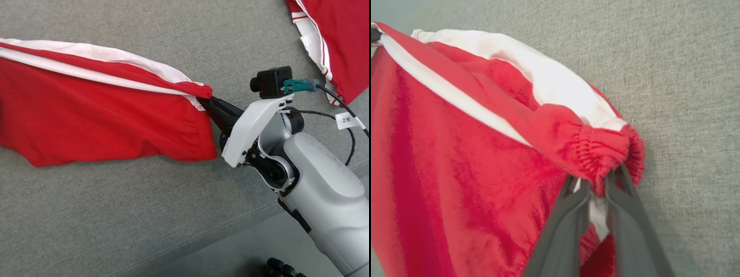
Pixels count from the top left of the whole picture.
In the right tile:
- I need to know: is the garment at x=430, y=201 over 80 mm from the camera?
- yep
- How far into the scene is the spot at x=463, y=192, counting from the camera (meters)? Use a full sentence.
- Seen from the camera, the spot at x=463, y=192 lies at a depth of 0.161 m.
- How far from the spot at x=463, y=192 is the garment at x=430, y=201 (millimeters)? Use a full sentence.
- The distance from the garment at x=430, y=201 to the spot at x=463, y=192 is 39 mm.
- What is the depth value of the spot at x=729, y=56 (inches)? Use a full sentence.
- In this image, the depth of the spot at x=729, y=56 is roughly 4.2 in.
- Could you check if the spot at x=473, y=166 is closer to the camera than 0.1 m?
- nope
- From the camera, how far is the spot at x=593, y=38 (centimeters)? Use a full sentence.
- The spot at x=593, y=38 has a depth from the camera of 15.8 cm.
